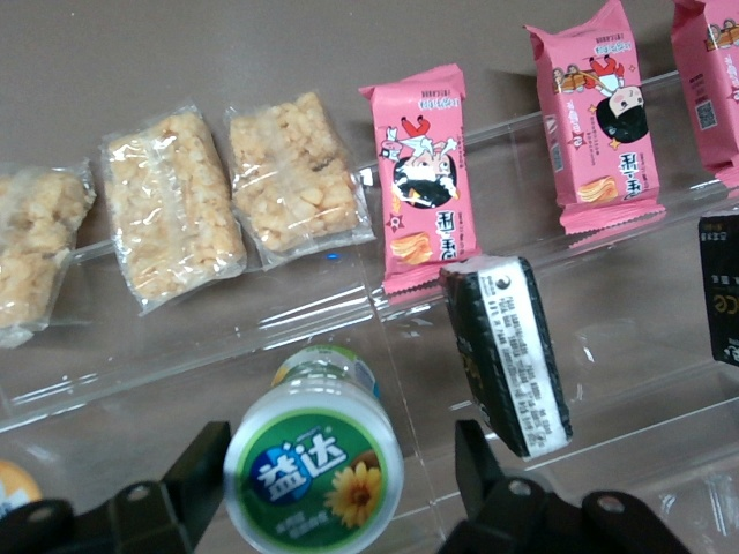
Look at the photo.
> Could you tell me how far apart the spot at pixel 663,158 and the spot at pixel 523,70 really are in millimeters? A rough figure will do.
116 millimeters
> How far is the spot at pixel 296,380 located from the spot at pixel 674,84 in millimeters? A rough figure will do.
331 millimeters
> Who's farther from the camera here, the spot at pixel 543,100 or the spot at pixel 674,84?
The spot at pixel 674,84
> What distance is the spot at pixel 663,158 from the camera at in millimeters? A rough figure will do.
308 millimeters
